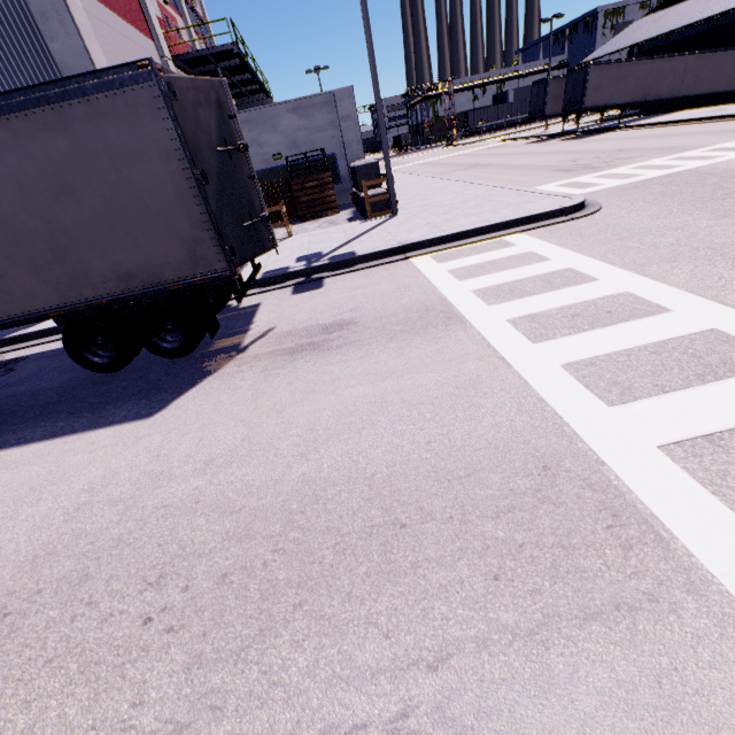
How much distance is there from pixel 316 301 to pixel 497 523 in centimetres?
605

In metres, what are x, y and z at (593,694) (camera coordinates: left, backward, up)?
(-1.14, -1.86, -1.65)

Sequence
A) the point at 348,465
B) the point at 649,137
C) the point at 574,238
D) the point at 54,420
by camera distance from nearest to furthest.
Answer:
the point at 348,465 → the point at 54,420 → the point at 574,238 → the point at 649,137

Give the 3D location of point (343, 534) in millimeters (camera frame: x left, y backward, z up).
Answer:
(187, -2914, -1325)

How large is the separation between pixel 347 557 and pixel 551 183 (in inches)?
633

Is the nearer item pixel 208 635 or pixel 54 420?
pixel 208 635

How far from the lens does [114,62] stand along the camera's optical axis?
39.1ft

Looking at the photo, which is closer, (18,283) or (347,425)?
(347,425)

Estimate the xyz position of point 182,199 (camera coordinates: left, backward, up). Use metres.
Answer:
(2.72, -5.40, 2.47)

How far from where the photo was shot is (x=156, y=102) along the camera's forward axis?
482cm

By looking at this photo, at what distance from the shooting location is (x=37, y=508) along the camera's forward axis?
391 centimetres

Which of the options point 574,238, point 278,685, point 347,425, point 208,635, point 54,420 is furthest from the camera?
point 574,238

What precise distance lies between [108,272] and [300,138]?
16356 millimetres

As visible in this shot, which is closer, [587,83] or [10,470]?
[10,470]

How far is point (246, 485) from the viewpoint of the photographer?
3.59m

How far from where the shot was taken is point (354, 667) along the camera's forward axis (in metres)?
2.15

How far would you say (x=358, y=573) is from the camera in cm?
262

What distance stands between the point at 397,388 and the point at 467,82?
9834cm

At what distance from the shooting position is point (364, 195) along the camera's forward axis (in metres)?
13.4

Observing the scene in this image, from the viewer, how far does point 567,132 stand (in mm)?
32469

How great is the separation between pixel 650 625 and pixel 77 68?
16.1 meters

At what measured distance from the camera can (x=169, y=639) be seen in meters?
2.49

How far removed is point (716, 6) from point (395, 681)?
46.0m
